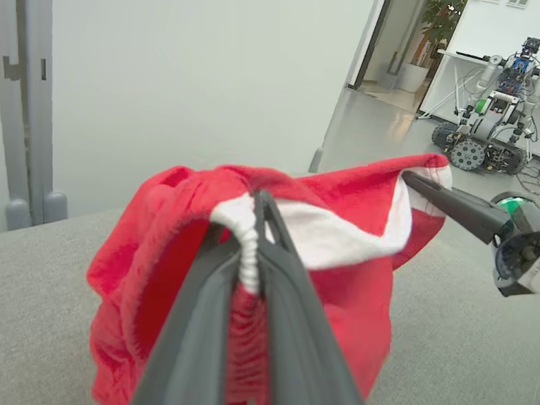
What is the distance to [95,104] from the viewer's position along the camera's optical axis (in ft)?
1.988

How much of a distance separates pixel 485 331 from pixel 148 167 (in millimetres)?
691

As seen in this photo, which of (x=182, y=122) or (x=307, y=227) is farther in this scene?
(x=182, y=122)

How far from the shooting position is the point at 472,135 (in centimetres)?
244.3

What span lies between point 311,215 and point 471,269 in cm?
56.0

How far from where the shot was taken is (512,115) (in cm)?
240.6

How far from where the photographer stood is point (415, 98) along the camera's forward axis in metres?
4.008

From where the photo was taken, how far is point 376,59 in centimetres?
415.3

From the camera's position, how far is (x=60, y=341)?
0.867ft

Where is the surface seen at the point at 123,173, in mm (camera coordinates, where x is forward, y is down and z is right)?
(735, -66, -334)

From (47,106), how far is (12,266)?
0.358m

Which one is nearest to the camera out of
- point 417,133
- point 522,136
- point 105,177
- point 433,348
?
point 433,348

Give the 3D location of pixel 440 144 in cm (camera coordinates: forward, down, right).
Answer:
(268.4, -45.0, 131.0)

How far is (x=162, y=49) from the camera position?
0.645 metres

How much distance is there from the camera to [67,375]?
0.804 ft

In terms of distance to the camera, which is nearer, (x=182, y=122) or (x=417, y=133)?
(x=182, y=122)

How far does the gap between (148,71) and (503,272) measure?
0.654 m
